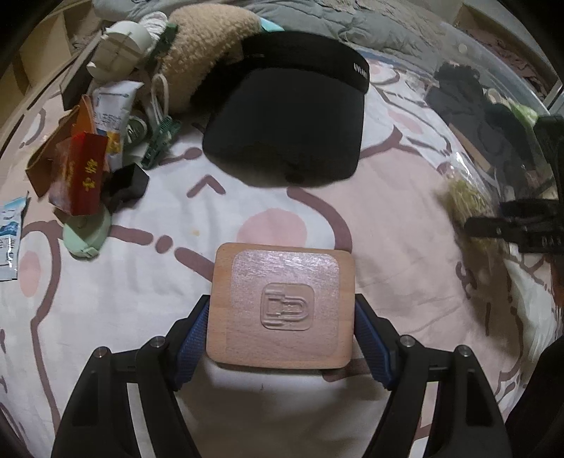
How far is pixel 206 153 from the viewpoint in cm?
16.5

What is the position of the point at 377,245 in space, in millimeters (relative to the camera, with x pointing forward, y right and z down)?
(144, 70, 3)

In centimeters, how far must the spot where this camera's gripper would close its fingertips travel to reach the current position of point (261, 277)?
3.3

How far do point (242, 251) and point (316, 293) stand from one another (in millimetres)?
43

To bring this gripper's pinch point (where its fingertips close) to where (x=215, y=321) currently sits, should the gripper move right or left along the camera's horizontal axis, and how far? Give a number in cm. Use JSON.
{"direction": "left", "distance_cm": 3.0}

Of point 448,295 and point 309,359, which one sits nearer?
point 309,359

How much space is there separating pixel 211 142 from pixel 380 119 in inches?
7.92

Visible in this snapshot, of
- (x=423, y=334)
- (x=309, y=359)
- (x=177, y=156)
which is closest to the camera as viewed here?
(x=309, y=359)

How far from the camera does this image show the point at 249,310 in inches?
3.85

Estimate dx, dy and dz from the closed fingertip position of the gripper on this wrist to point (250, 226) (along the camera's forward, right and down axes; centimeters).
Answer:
(0.9, -1.9, -4.5)

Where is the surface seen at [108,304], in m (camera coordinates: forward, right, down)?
(0.106, -0.115, 0.042)

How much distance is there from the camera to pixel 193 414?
0.089 meters

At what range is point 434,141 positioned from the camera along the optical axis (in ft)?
0.738

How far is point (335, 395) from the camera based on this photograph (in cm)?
10.3

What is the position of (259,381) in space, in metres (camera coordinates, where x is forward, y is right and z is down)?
(0.104, -0.012, 0.079)

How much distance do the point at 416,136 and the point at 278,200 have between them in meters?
0.222

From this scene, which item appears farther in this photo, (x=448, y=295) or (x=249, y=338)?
(x=448, y=295)

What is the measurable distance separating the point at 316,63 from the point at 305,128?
0.241 ft

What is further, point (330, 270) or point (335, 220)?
point (335, 220)

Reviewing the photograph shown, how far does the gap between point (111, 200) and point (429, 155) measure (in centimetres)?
33.6

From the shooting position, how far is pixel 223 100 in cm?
16.9

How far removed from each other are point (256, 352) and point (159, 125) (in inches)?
6.96

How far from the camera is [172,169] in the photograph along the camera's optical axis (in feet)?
0.515

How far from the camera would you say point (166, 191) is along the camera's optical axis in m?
0.147

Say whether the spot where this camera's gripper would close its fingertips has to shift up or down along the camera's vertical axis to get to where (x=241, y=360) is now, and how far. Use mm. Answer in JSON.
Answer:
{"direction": "down", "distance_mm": 21}

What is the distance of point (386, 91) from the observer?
10.31 inches

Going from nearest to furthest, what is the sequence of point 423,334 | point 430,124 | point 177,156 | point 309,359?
point 309,359, point 423,334, point 177,156, point 430,124
